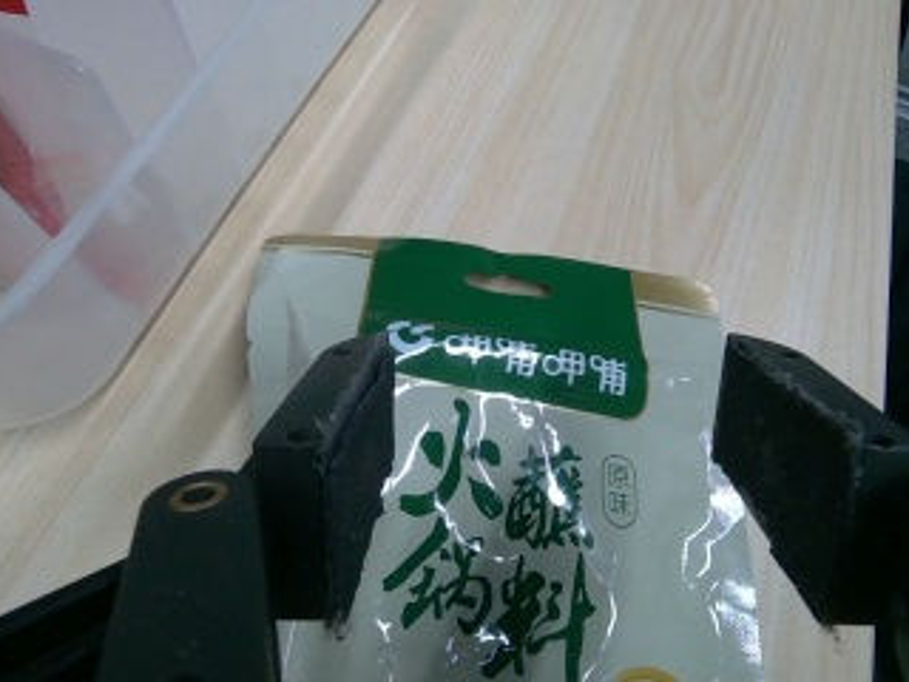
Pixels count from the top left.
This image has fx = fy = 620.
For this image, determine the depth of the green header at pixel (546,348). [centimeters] 15.6 centimeters.
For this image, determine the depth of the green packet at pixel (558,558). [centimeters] 13.5 centimeters.
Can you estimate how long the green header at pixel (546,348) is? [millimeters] 72 millimeters.
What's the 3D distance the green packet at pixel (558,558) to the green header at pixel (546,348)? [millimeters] 51 millimeters.
